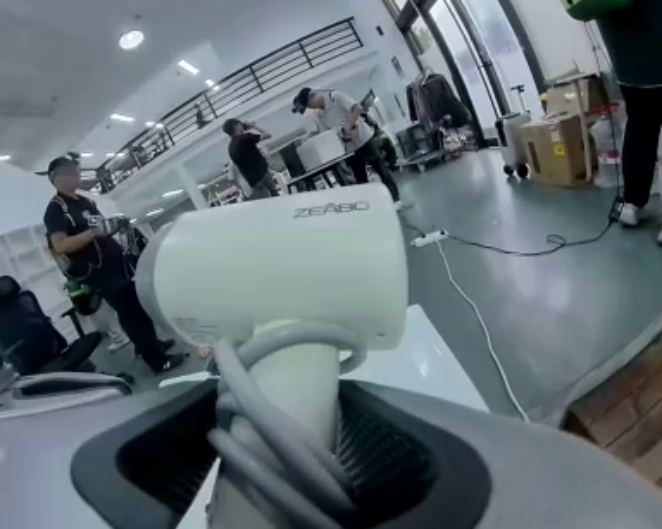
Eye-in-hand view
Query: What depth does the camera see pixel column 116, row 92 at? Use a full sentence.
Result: The distance between the camera and pixel column 116, row 92 comes out to 4.32 metres.
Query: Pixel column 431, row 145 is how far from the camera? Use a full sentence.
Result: The camera sees pixel column 431, row 145 at a depth of 4.20 metres.
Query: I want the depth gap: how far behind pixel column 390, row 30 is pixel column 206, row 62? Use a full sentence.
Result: With pixel column 390, row 30 set to zero depth, pixel column 206, row 62 sits at 0.81 metres.
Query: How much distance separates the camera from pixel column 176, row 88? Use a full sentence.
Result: Relative to the camera, pixel column 176, row 88 sits at a depth of 4.79 metres.
